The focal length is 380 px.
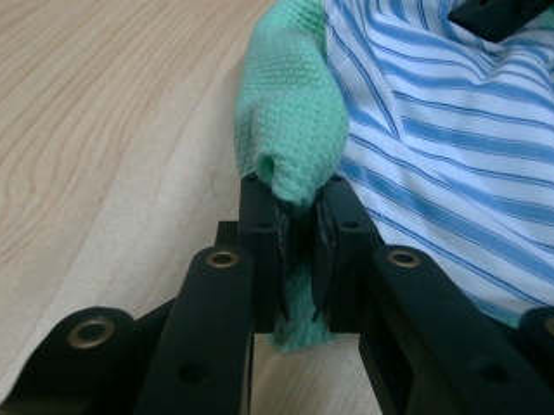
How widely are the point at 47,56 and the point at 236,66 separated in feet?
0.243

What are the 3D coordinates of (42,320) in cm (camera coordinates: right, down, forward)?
(-6.7, 3.2, 10.5)

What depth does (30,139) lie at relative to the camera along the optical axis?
128 millimetres

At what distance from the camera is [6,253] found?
0.366ft

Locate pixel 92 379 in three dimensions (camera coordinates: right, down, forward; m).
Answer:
(-0.025, 0.023, 0.050)

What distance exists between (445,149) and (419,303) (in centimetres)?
7.7

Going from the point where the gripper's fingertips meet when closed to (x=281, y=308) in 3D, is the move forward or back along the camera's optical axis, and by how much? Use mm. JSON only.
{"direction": "back", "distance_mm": 26}

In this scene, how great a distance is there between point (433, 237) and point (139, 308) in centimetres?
8.9

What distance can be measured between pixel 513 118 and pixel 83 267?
0.142 meters

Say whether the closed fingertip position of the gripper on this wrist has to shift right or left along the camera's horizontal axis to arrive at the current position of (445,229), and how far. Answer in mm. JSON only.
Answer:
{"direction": "right", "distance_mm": 43}

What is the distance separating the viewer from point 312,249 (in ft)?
0.308

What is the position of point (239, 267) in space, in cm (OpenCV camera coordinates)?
(-0.7, 1.2, 7.3)

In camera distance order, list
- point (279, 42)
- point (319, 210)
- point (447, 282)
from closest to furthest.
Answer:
point (447, 282) → point (319, 210) → point (279, 42)

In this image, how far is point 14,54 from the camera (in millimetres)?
143

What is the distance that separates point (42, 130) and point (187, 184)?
0.057m

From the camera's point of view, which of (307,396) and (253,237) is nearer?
(253,237)

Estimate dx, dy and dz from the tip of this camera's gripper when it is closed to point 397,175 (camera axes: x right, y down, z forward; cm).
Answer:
(3.1, -1.2, 0.5)

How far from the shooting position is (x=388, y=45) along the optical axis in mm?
138

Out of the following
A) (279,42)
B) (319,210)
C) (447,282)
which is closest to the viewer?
(447,282)

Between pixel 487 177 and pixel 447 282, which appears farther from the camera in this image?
pixel 487 177

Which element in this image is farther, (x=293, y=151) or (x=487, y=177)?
(x=487, y=177)

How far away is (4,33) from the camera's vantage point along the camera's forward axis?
0.146 metres

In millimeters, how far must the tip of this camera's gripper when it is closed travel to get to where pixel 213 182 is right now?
34

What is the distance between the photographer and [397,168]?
0.117 meters

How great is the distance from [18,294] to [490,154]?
0.491ft

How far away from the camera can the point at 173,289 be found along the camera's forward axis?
0.367 feet

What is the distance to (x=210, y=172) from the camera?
130 mm
